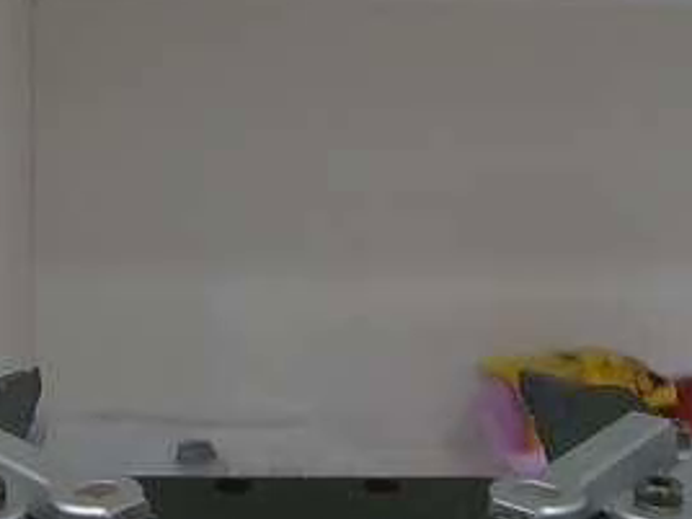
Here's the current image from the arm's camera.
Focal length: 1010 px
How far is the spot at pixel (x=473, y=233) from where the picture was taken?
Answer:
About 759 mm.
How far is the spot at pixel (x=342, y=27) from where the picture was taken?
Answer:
About 706 mm.
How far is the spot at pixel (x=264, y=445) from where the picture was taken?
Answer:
About 708 mm.
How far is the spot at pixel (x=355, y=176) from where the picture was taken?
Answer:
About 732 mm.
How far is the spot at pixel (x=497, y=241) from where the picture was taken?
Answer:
About 764 mm.
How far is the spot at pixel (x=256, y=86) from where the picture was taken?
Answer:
About 703 mm.
